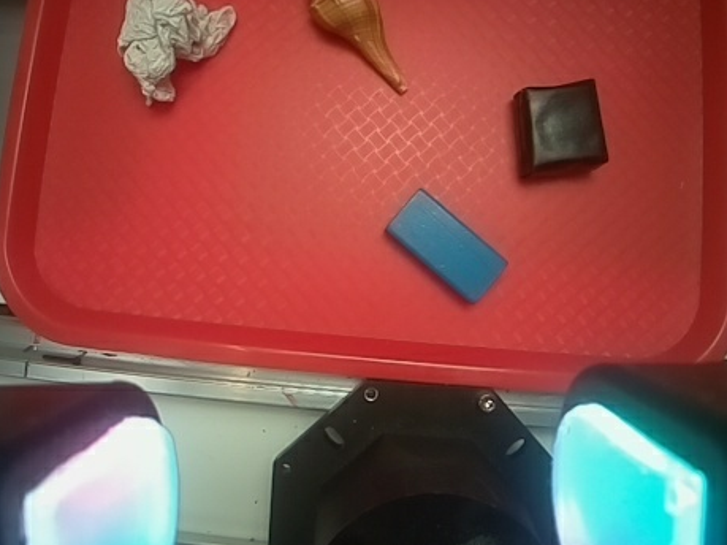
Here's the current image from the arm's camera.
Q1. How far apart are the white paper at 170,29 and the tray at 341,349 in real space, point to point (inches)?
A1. 7.6 in

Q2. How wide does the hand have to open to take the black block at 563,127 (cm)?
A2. 4.6 cm

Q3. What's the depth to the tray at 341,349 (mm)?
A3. 287 mm

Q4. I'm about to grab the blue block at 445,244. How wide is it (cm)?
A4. 3.1 cm

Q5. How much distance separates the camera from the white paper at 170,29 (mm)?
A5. 271 mm

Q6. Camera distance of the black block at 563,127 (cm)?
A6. 28.1 cm

